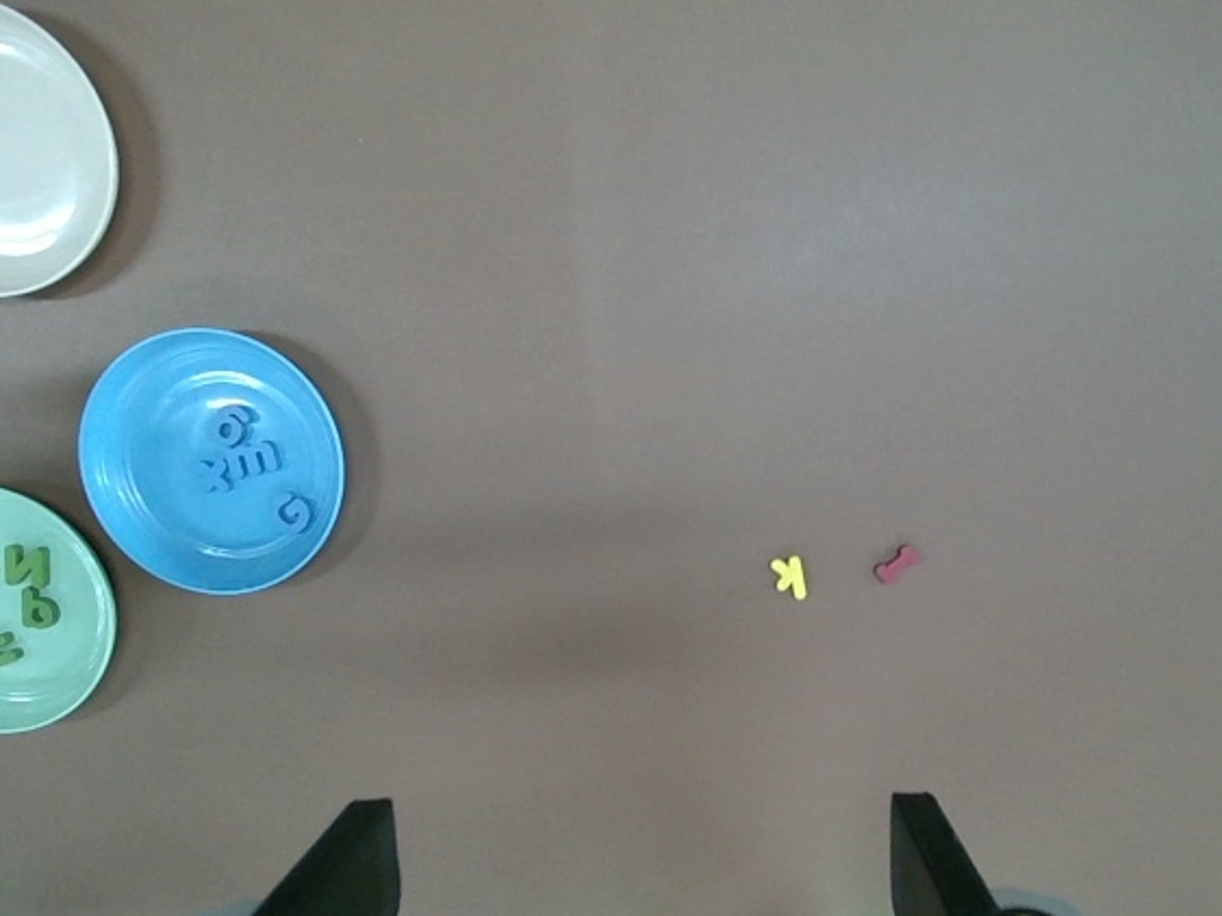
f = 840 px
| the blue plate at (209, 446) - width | 7.7 inches |
